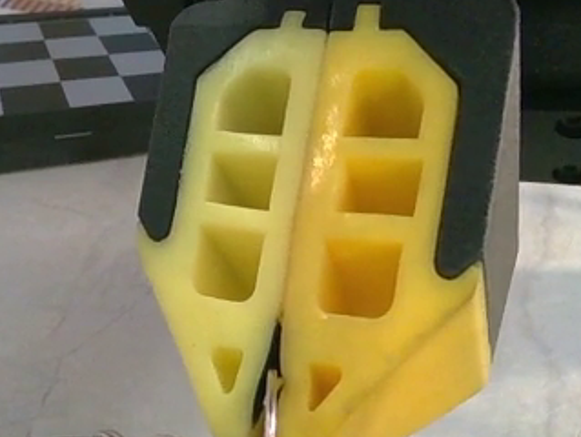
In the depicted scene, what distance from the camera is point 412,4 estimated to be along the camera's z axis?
0.100 meters

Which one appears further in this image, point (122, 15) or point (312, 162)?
point (122, 15)

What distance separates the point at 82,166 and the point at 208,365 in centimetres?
38.2

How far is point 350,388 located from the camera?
9.2cm

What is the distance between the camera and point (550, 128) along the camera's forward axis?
0.138 m

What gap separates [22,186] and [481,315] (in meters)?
0.389

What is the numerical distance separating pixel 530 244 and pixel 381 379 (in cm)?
35.8

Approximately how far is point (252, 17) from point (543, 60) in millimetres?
56

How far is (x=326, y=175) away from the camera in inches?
3.88

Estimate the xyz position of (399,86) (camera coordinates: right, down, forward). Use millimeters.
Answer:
(15, -18, 100)

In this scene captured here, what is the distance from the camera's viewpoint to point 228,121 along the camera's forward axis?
0.354ft

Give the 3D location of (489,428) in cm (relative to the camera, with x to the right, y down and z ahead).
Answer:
(8.4, 8.9, 30.5)

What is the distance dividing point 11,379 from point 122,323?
0.057 meters

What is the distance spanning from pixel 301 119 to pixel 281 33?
0.048 feet

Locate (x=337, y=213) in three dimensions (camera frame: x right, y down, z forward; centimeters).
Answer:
(0.6, -0.1, 9.7)

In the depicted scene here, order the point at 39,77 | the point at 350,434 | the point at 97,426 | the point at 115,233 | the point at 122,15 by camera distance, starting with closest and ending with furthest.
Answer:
the point at 350,434 → the point at 97,426 → the point at 115,233 → the point at 39,77 → the point at 122,15

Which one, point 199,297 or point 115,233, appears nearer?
point 199,297

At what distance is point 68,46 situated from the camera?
0.518 metres

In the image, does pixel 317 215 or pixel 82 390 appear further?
pixel 82 390

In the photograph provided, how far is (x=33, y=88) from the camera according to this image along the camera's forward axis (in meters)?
0.454

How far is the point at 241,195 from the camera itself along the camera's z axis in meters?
0.109

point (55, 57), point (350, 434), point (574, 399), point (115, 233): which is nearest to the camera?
point (350, 434)

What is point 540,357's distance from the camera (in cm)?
34.5
